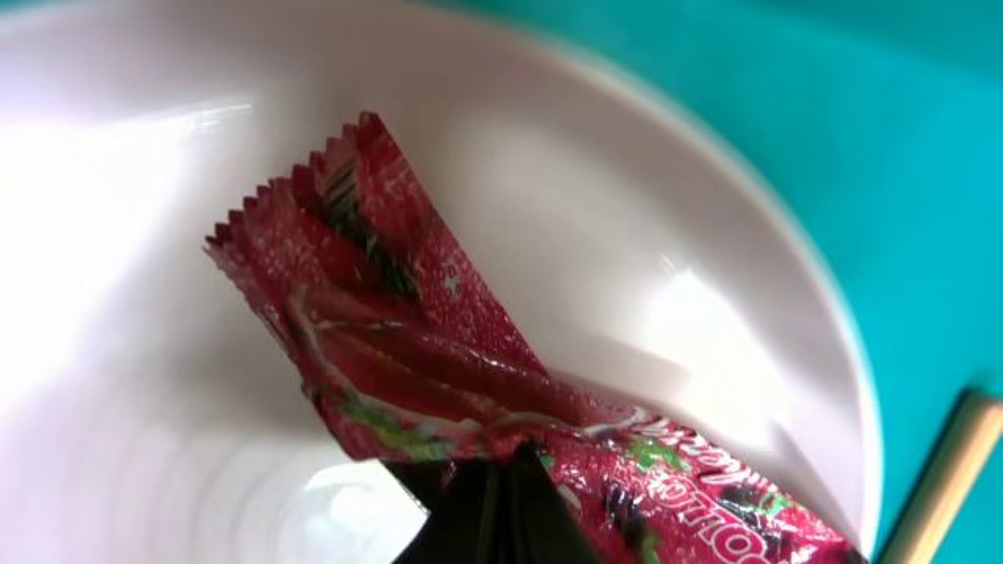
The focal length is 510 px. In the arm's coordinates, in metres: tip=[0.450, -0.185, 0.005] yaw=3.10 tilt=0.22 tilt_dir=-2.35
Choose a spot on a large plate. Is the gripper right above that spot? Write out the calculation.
Large plate: pixel (176, 464)
Where the gripper would land: (491, 434)
Gap right in the picture ≈ -0.063 m
Gap up in the picture ≈ -0.004 m
Picture right, in the arm's axes = (cos(yaw), sin(yaw)) = (cos(3.10), sin(3.10)) = (-0.999, 0.042)
Picture up, in the arm's axes = (-sin(yaw), cos(yaw)) = (-0.042, -0.999)
Move = gap right · picture right + gap up · picture up = -0.063 · (-0.999, 0.042) + (-0.004) · (-0.042, -0.999) = (0.063, 0.001) m
New position = tip + move = (0.450, -0.185) + (0.063, 0.001) = (0.513, -0.184) m
Distance to move = √(0.063² + 0.001²) = 0.063 m
Lined up (within 0.02 m)? 0.063 ≥ 0.02, so no
